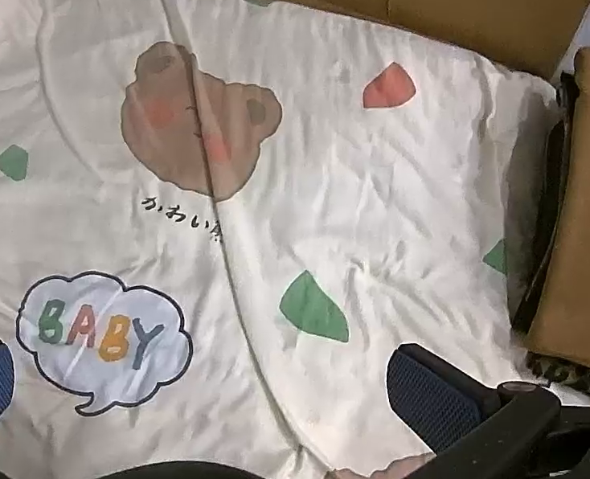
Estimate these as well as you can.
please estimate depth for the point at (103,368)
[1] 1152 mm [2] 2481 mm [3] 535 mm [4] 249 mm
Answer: [3] 535 mm
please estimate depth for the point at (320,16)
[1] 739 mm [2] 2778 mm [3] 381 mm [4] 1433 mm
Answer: [1] 739 mm
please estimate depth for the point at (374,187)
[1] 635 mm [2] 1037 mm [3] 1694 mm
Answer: [1] 635 mm
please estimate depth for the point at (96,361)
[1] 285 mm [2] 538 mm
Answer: [2] 538 mm
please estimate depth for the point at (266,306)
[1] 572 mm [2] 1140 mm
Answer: [1] 572 mm
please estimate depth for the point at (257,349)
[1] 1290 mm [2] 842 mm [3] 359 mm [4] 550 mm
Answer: [4] 550 mm
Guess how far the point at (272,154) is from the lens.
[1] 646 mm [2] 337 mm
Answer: [1] 646 mm
